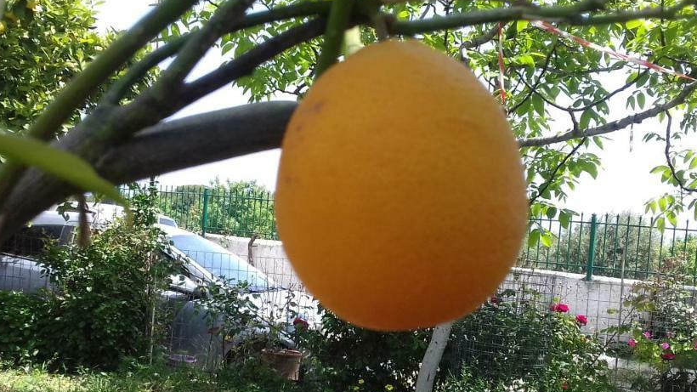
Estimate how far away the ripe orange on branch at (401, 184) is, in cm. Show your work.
Edges: (401, 40), (401, 331)
Actual span ≈ 15.6 cm
Span in pixels = 331 - 40 = 291 px
Focal length ≈ 750 px
Distance = focal length · actual span / span in pixels = 750 · 15.6 / 291 = 40.2 cm
